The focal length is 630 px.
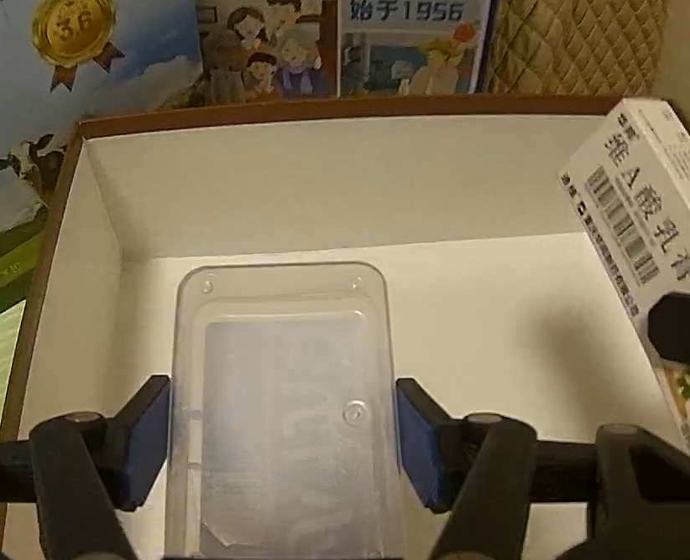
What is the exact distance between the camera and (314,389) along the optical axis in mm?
133

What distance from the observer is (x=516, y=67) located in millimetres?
584

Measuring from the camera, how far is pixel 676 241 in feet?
0.520

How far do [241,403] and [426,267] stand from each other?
0.909ft

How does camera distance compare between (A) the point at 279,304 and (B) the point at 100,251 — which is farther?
(B) the point at 100,251

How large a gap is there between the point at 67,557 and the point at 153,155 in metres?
0.287

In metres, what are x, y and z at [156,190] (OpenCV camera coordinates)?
(-0.107, -0.051, 0.344)

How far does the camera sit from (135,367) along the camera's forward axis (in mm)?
344

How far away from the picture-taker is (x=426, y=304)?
38.0 centimetres

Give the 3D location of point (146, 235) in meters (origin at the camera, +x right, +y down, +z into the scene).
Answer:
(-0.122, -0.027, 0.373)

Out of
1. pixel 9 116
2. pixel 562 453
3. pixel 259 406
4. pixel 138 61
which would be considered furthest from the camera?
pixel 138 61

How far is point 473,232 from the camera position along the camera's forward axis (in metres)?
0.403

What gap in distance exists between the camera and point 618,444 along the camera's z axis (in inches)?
3.56

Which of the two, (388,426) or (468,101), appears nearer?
(388,426)

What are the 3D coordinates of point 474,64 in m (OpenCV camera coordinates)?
(0.094, -0.151, 0.421)

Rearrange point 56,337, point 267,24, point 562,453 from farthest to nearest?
point 267,24 > point 56,337 > point 562,453

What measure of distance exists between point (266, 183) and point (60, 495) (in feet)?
0.940

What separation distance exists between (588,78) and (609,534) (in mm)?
743

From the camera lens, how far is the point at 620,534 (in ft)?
0.217

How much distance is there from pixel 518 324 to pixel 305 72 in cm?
22.3

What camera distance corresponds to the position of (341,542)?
0.117 m

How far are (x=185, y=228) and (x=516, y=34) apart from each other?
388 mm

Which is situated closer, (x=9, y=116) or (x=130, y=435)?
(x=130, y=435)
